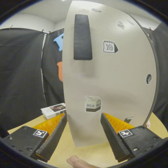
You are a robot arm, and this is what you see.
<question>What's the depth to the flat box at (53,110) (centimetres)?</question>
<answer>58.0cm</answer>
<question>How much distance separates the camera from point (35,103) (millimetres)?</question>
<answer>868mm</answer>
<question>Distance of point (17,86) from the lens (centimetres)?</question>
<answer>63.1cm</answer>
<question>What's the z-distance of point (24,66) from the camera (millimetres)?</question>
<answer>709mm</answer>
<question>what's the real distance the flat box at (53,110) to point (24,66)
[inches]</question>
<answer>29.0in</answer>
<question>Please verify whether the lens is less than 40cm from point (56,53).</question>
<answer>no</answer>
